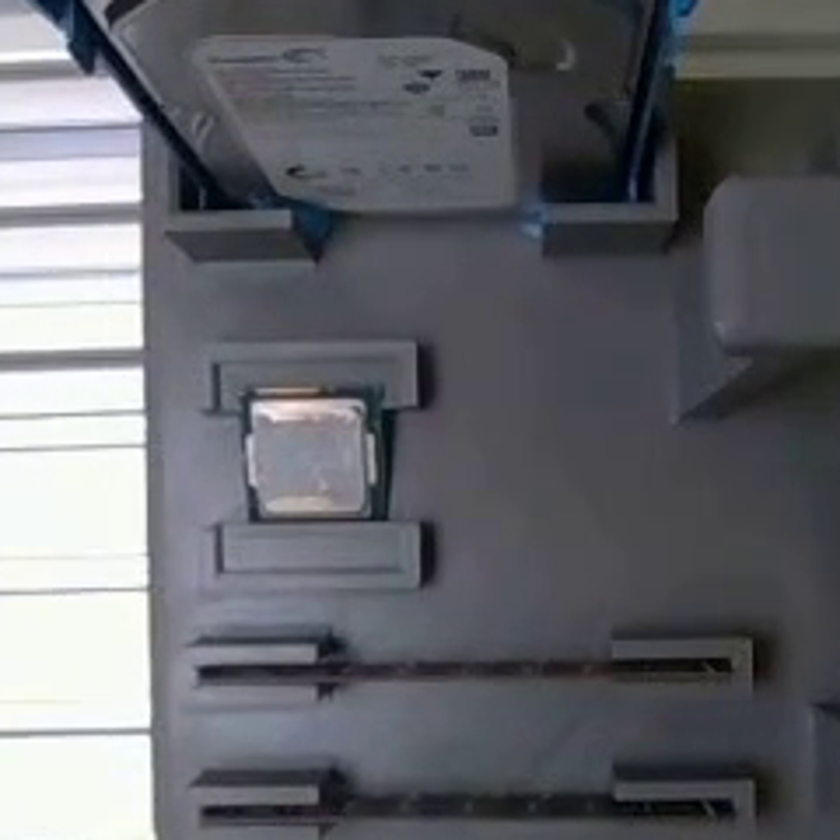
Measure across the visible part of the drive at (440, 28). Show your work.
Physical size ≈ 10.9 cm
Opposite edges: (69, 33), (678, 25)
Apparent size = sqrt((678 - 69)^2 + (33 - 25)^2) = 609 px
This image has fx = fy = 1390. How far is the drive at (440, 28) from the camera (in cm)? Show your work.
Depth = focal length * physical size / apparent size = 1390 * 10.9 / 609 = 24.9 cm
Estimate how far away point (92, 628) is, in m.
0.378
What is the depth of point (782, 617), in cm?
36.8
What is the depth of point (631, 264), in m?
0.367
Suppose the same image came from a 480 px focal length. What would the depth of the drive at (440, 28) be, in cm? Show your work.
Depth = focal length * physical size / apparent size = 480 * 10.9 / 609 = 8.6 cm
